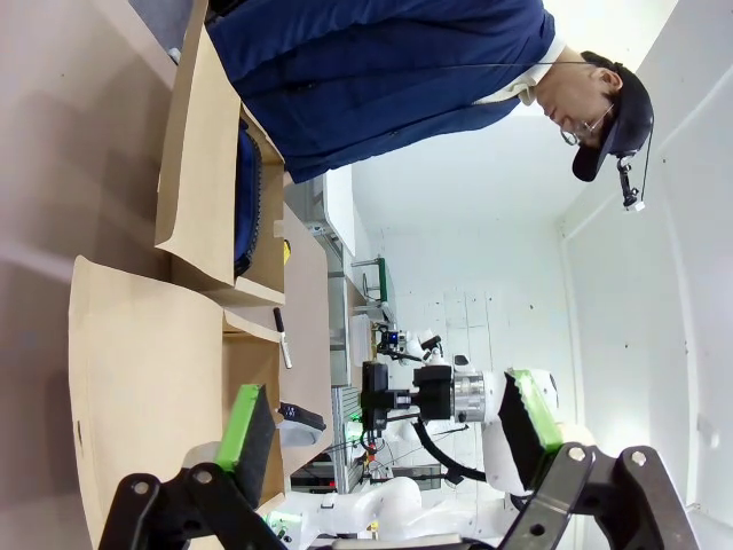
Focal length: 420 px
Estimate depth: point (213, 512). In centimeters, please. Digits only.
7.8

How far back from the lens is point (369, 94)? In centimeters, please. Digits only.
65.1

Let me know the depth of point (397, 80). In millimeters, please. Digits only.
628

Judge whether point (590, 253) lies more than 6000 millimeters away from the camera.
No

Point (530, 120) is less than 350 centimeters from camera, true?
Yes

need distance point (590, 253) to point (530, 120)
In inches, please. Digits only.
62.1

